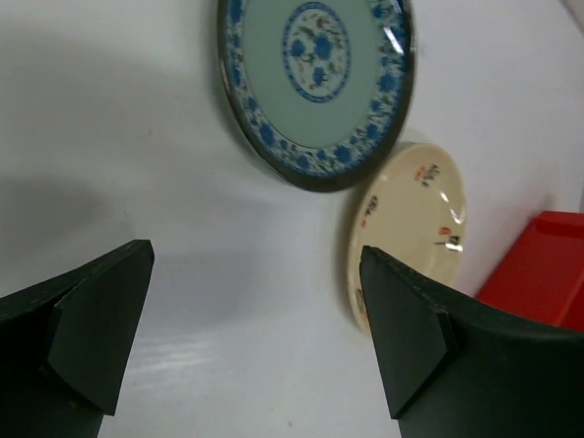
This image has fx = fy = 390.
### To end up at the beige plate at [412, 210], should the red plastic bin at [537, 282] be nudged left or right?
Left.

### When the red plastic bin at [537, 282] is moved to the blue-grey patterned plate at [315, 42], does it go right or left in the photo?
Left.

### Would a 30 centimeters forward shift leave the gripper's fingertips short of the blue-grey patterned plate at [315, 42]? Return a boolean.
False

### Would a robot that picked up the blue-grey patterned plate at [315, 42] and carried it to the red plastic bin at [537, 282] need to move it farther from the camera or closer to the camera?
Farther.

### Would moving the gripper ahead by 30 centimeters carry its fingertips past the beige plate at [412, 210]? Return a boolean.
True

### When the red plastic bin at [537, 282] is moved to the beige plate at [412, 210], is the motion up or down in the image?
Up.

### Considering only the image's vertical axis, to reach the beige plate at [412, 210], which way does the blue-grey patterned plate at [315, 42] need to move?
Down.

